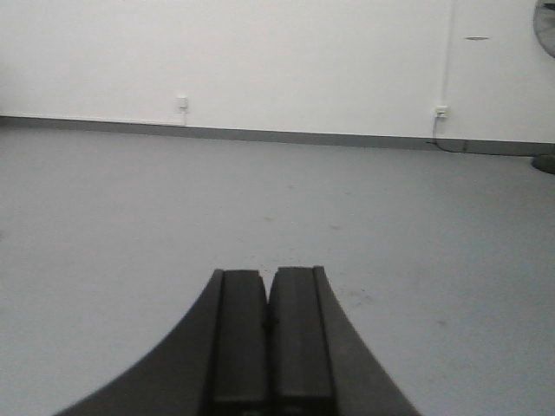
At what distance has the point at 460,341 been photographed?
1373 mm

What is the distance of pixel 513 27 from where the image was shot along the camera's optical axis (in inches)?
111.72

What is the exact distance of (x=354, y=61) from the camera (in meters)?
3.152

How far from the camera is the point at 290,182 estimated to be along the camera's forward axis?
8.751 feet

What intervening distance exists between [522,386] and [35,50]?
4.071 meters

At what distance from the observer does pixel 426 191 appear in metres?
2.505

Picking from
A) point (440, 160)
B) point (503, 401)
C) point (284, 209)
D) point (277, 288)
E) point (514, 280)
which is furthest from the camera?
point (440, 160)

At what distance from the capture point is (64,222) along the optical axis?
219.0cm

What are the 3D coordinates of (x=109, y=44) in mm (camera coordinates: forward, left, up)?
(3523, 1291, 1191)

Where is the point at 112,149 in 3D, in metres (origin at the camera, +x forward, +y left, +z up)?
(3.352, 1.211, 0.317)

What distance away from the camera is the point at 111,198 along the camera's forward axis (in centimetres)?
247.5

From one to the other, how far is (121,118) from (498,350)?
10.920 feet

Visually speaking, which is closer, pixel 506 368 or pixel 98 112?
pixel 506 368

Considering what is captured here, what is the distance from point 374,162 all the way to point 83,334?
218.8 cm

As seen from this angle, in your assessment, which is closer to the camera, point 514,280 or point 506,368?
point 506,368

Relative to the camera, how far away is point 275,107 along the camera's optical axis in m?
3.413

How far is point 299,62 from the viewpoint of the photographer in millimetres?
3242

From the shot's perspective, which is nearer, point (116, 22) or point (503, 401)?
point (503, 401)

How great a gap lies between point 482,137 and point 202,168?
2.026 metres

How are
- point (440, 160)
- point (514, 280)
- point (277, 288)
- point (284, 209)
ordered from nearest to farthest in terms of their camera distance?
1. point (277, 288)
2. point (514, 280)
3. point (284, 209)
4. point (440, 160)

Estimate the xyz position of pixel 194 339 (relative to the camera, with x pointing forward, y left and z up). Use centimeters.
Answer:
(10.5, 1.8, -3.7)

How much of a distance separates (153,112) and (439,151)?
233.2 cm

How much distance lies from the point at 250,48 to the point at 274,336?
3369 millimetres
